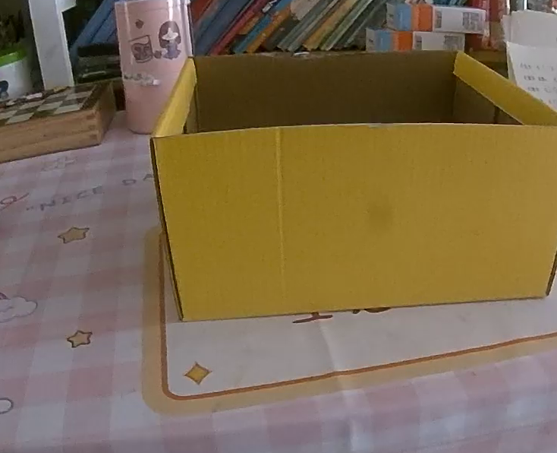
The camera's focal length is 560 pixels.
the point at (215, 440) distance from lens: 26.1 centimeters.
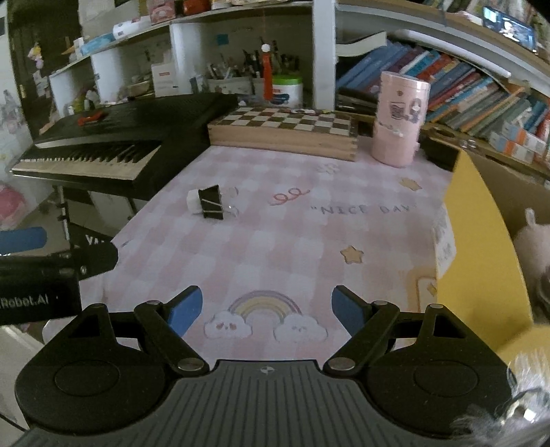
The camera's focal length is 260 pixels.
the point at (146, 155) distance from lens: 45.8 centimeters.
